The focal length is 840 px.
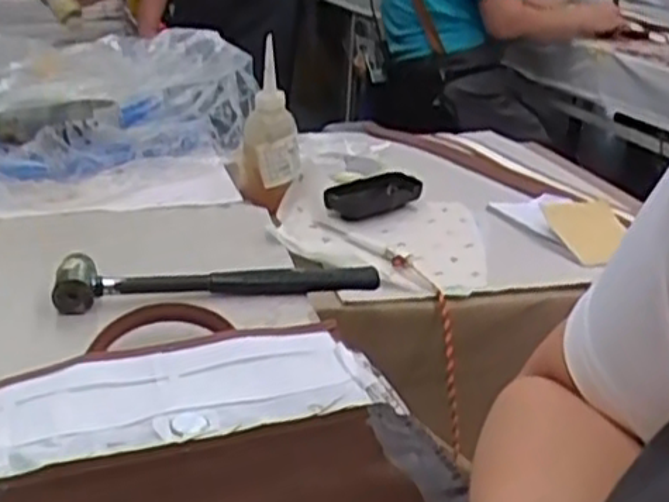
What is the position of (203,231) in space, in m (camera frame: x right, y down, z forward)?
(-0.129, -0.019, 0.822)

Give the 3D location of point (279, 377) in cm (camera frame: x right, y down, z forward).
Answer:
(-3.4, 7.7, 51.3)

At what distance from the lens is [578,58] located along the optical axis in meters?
1.951

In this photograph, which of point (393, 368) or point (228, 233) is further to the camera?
point (228, 233)

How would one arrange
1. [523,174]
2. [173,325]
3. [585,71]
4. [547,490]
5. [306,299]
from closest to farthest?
[547,490]
[173,325]
[306,299]
[523,174]
[585,71]

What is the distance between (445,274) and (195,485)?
377mm

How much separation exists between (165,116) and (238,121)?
92mm

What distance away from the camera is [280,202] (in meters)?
0.851

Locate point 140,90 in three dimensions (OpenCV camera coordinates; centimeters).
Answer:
(-20.9, -17.2, 89.6)

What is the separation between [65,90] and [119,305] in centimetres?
32.2

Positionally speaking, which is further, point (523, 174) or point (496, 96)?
point (496, 96)

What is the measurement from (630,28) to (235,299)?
1.722m

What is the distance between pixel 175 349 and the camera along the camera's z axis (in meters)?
0.535

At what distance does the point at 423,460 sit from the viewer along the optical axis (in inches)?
17.64

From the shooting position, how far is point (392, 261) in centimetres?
75.8

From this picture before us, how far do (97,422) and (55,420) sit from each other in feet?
0.078

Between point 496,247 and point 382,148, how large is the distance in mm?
301

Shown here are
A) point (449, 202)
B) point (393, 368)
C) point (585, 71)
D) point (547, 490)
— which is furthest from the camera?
point (585, 71)

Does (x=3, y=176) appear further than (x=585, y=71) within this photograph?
No

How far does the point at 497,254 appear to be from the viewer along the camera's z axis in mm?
780

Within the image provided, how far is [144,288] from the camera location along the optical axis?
2.041 ft

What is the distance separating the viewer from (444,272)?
748 millimetres

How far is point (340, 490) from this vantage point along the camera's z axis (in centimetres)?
42.3
